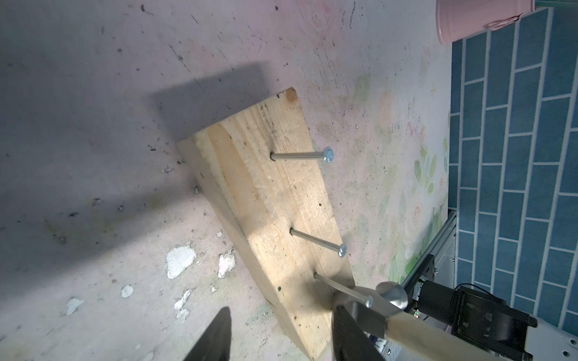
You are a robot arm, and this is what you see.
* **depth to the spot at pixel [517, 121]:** 18.7 in
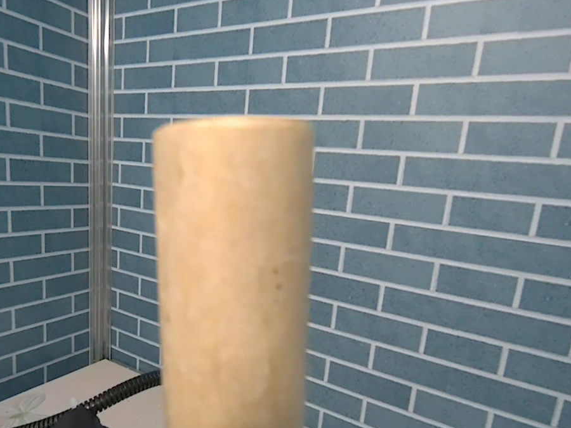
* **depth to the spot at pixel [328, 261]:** 25.6 in
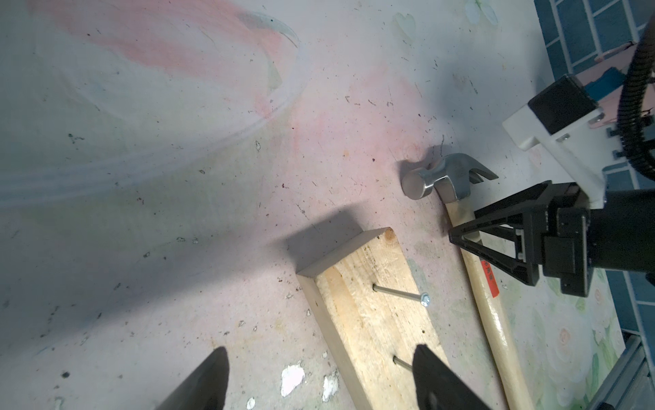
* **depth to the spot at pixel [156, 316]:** 5.8 in
